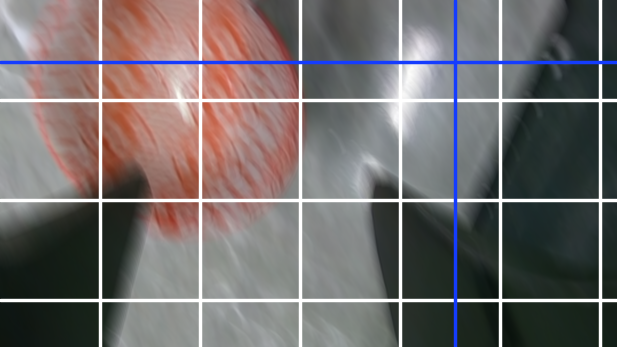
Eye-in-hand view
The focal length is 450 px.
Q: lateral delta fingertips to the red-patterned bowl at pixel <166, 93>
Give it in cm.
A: 5.1 centimetres left.
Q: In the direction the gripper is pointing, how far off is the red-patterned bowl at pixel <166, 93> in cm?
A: 8.3 centimetres.
